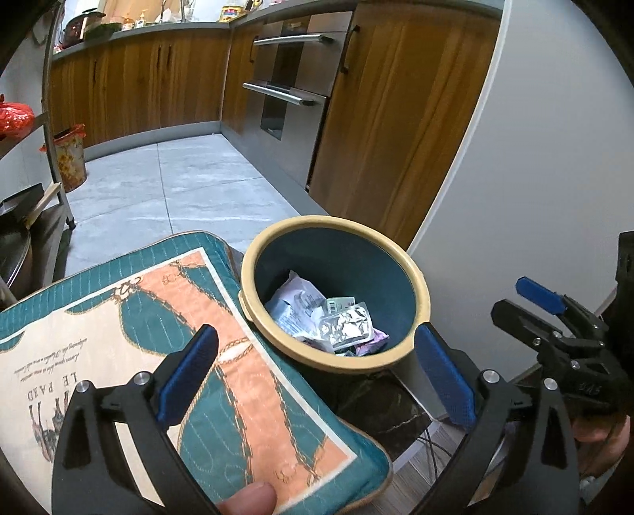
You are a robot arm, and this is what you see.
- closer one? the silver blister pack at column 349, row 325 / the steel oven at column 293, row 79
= silver blister pack
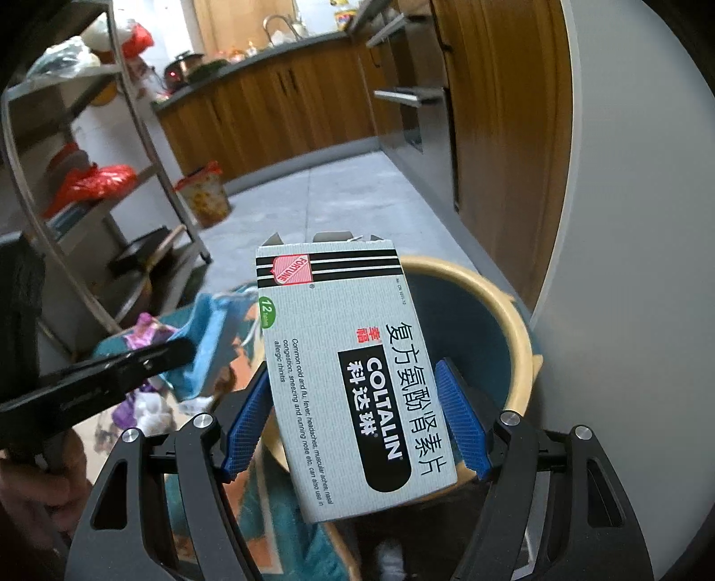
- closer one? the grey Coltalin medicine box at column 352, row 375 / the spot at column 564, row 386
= grey Coltalin medicine box at column 352, row 375
